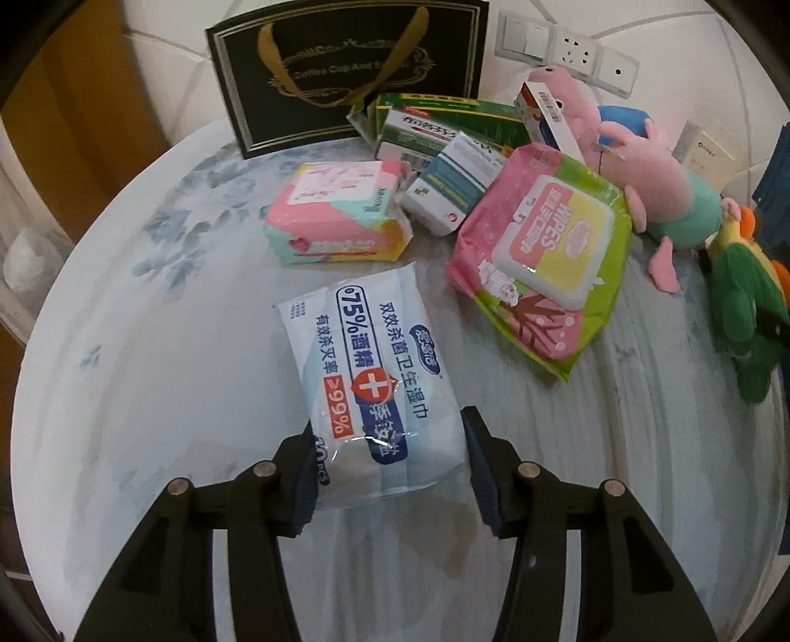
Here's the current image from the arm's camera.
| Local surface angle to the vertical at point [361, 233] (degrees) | 10 |
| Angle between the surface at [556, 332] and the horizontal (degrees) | 19 |
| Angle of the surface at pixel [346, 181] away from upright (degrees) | 86 |
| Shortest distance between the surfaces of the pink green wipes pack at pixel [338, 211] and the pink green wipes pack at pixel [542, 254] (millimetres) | 27 |
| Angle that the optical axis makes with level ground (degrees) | 60 |
